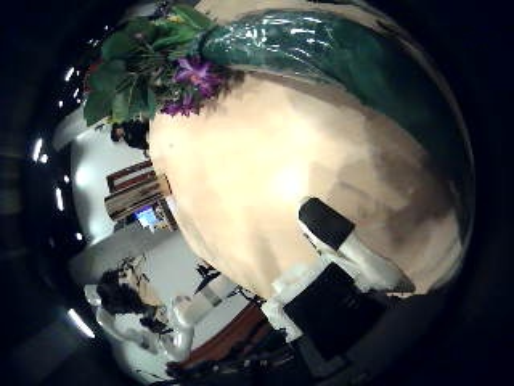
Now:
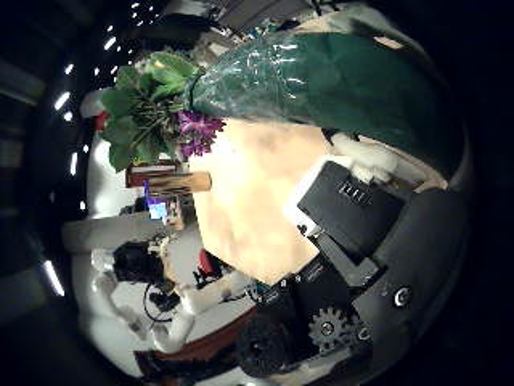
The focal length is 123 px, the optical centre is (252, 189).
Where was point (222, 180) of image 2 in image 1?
[174, 186]
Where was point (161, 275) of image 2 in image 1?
[139, 303]
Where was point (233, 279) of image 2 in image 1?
[221, 282]
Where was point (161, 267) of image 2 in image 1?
[136, 297]
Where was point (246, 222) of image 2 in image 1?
[207, 233]
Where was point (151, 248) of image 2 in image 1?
[121, 281]
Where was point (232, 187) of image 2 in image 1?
[182, 193]
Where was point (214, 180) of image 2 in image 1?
[170, 186]
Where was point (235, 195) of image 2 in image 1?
[188, 203]
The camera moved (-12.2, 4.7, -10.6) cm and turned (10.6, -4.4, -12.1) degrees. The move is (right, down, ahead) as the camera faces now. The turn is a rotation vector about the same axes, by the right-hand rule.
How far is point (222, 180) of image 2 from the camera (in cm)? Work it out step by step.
In image 1: (174, 186)
Lens distortion: too large to triangulate
Estimated depth ≈ 53.8 cm
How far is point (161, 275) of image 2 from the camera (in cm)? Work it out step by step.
In image 1: (139, 303)
Lens distortion: too large to triangulate
Estimated depth ≈ 24.1 cm
